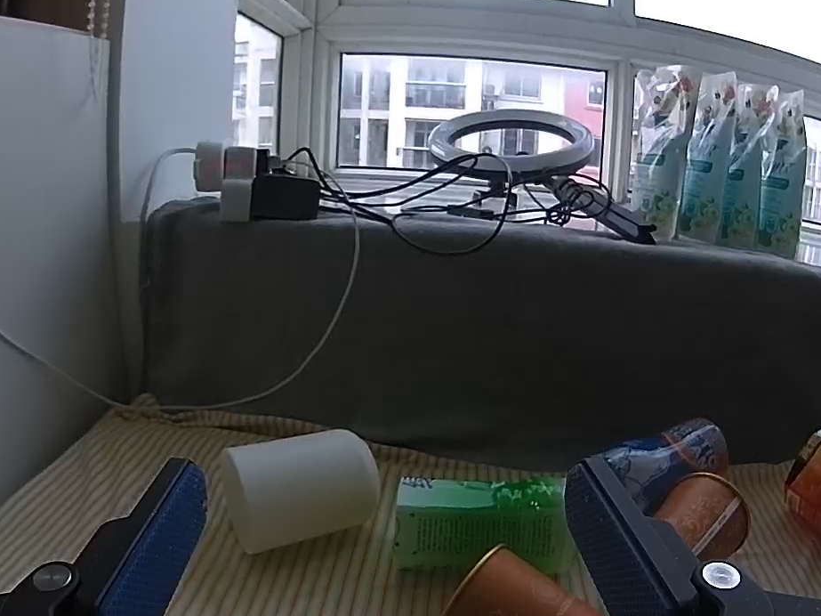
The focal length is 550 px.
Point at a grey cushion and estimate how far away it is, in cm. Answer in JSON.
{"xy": [537, 350], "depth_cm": 48.6}
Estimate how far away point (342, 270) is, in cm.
49.3
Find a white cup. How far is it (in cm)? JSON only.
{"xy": [305, 487], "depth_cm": 33.6}
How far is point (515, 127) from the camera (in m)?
0.86
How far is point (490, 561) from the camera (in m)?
0.26
